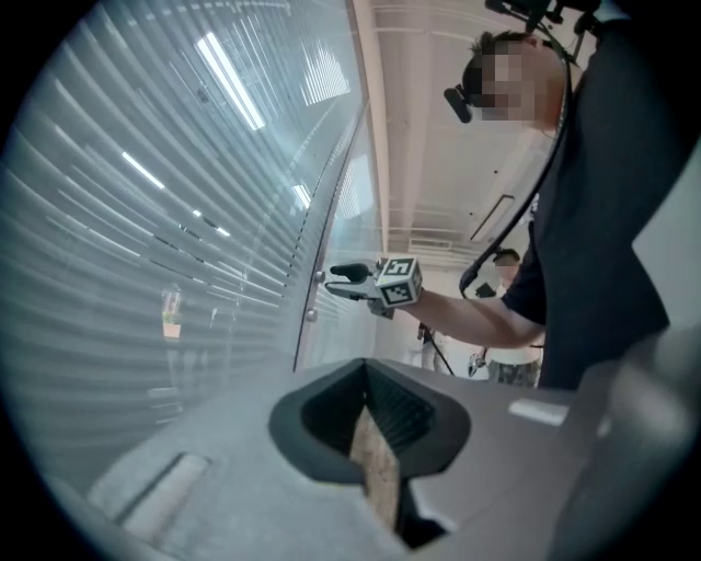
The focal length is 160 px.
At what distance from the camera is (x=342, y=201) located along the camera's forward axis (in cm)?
59.1

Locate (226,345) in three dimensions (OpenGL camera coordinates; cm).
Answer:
(-17.8, -9.5, -18.8)

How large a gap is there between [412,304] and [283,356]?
0.294m

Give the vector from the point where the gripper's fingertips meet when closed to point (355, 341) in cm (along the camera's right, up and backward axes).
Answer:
(0.2, -36.7, -93.8)

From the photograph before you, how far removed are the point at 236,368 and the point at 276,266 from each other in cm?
18.4

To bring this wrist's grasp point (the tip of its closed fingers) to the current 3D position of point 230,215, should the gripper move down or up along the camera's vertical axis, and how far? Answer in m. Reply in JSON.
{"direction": "up", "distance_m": 0.138}

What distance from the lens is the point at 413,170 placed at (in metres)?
2.386

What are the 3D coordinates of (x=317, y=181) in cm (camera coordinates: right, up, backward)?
(-9.6, 25.3, -39.2)

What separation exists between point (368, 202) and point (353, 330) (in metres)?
0.898

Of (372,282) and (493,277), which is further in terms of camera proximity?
(493,277)

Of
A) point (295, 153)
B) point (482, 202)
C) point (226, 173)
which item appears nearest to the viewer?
point (226, 173)

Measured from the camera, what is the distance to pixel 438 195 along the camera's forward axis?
276.1 cm

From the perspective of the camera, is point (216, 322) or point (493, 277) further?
point (493, 277)

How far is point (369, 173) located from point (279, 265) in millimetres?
1137

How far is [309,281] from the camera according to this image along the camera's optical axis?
395 mm

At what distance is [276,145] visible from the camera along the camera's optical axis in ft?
0.778

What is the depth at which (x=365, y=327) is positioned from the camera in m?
1.423

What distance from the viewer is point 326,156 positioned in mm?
422

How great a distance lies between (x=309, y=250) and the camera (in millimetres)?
391

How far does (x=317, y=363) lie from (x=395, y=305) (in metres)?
0.328

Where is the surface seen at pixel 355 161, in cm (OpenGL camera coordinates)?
(0.7, 56.6, -70.9)

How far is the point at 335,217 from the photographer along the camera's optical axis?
1.786 ft

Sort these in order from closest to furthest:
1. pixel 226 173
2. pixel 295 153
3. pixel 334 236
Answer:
1. pixel 226 173
2. pixel 295 153
3. pixel 334 236

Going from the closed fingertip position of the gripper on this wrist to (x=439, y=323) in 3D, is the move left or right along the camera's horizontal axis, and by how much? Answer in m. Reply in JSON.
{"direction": "right", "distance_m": 0.188}

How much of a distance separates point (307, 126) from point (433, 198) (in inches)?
128.44

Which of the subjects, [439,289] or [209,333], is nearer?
[209,333]

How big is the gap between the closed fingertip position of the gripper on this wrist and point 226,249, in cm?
21.4
